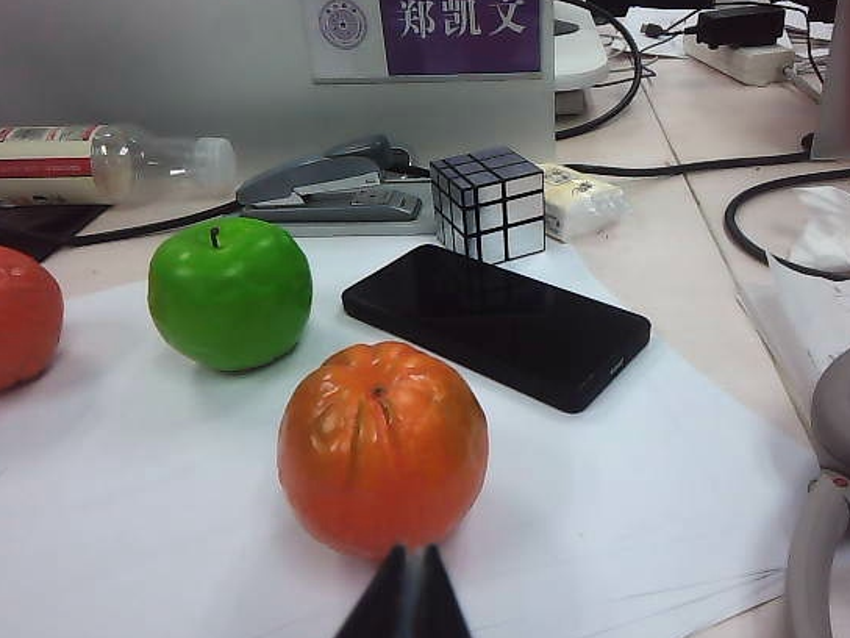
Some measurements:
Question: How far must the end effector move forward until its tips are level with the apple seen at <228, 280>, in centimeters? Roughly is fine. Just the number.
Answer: 23

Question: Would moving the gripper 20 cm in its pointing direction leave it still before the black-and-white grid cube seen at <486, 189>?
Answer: Yes.

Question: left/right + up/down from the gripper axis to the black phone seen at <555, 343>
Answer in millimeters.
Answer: 43 right, then 137 down

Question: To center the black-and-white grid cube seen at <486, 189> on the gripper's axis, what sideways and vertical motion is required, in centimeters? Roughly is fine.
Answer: 1 right, then 10 down

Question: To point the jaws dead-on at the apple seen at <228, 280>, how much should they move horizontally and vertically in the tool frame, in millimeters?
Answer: 116 left, then 98 down

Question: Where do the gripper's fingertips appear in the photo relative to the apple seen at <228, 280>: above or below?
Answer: Below.

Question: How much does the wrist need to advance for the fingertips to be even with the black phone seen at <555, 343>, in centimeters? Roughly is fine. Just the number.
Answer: 23

